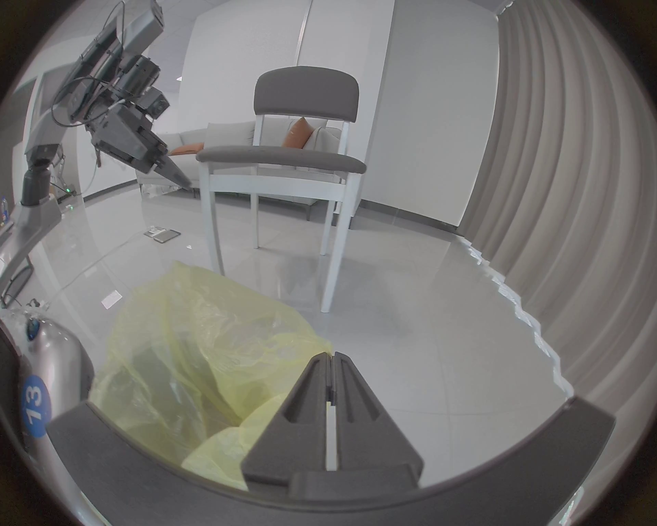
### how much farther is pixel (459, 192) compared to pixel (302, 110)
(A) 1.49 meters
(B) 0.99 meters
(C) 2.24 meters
B

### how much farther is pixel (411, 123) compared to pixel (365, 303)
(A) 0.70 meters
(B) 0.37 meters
A

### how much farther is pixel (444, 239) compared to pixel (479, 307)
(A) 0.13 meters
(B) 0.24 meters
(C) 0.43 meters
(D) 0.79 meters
D

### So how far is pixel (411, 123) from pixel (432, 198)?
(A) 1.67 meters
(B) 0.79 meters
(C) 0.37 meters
B

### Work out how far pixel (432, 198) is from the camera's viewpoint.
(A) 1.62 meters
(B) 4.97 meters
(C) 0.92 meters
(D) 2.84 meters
A

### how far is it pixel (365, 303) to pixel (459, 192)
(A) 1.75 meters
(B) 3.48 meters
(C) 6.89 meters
A

